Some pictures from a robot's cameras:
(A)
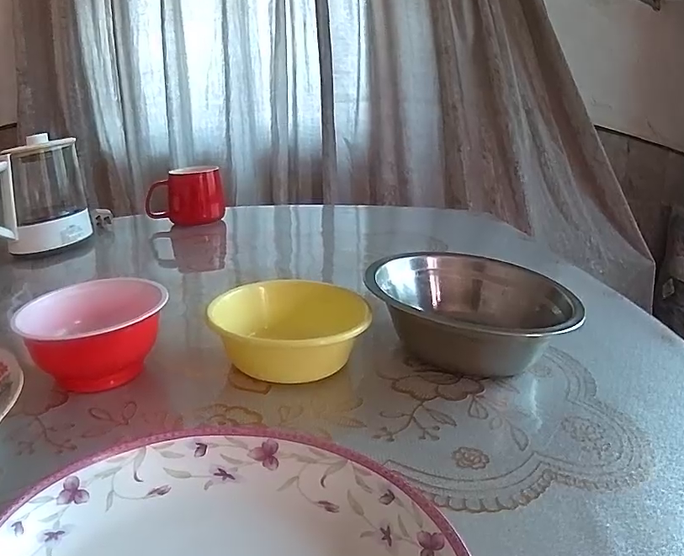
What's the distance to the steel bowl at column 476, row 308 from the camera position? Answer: Approx. 43cm.
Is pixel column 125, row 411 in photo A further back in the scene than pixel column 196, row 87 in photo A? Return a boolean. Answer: False
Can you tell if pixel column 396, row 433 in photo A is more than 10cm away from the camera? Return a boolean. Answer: True
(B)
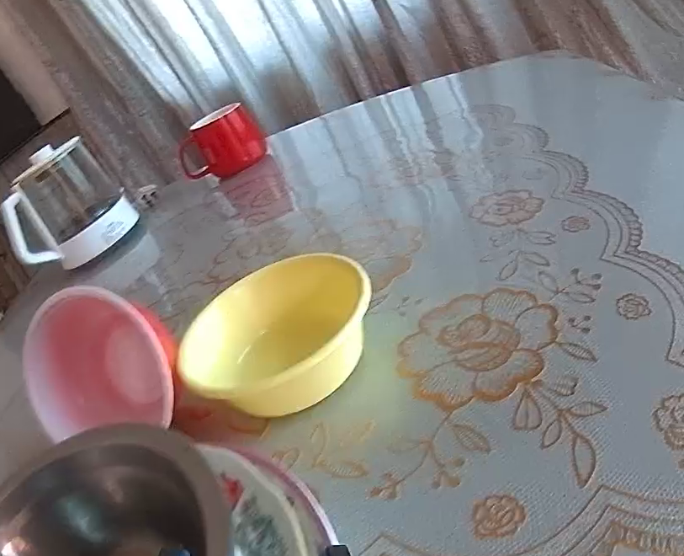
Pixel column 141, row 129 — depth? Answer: Approx. 184cm.
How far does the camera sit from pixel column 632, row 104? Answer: Approx. 47cm.
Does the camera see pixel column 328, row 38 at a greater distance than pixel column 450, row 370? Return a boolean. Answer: True
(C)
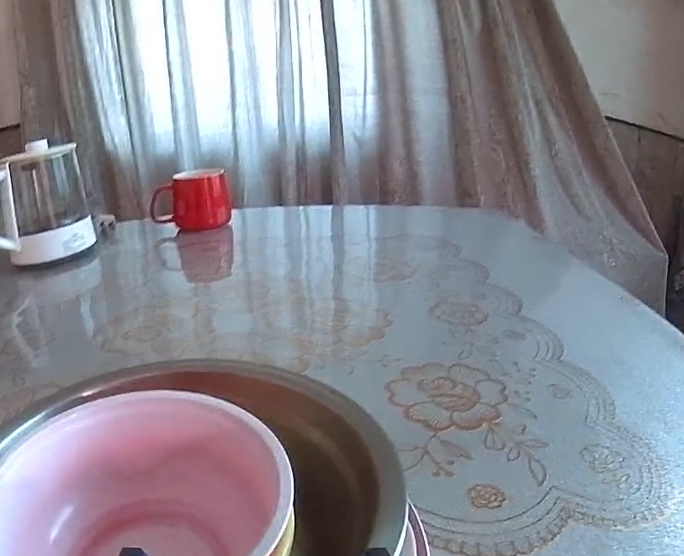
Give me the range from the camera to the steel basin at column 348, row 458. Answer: Approx. 19cm.
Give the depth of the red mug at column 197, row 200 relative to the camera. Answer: Approx. 75cm.
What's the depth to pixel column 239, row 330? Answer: Approx. 44cm.
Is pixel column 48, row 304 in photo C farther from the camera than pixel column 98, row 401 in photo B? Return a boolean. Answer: True
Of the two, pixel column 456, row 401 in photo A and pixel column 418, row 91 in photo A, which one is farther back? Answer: Pixel column 418, row 91 in photo A.
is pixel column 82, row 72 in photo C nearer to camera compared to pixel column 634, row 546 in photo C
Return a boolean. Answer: False
